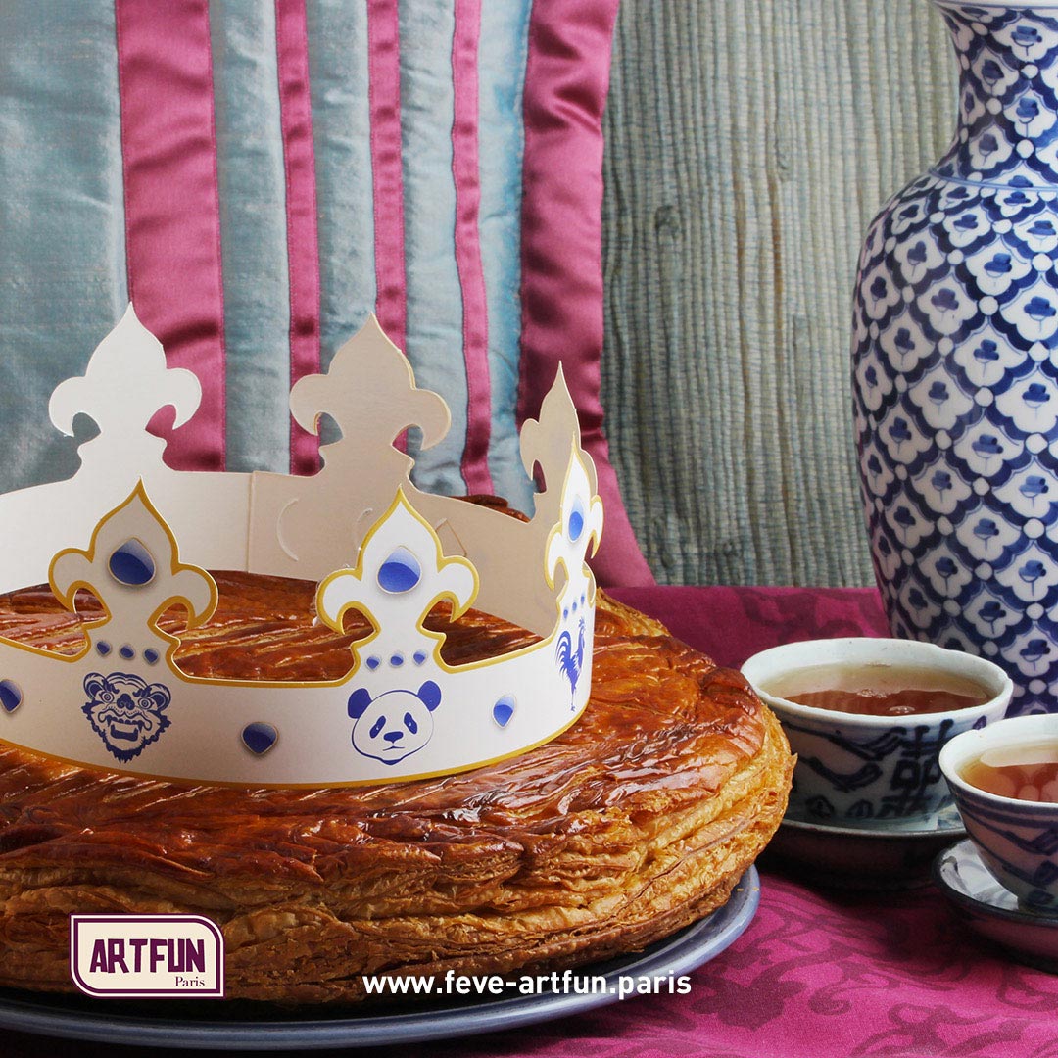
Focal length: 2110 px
Input: Give me the depth of the blue and white teacup at (871, 744). (Unit: inches) Leave out the unit.
Output: 27.0
Input: The porcelain saucer at (864, 851) is how far from the camera? (Unit: inches) Leave out the unit.
Output: 27.1
Input: Which is closest to the camera between the point at (974, 31) and the point at (758, 754)?
Output: point at (758, 754)
Input: Distance of the point at (410, 829) from the lens? (Unit: inches) Leave out the unit.
Output: 22.2
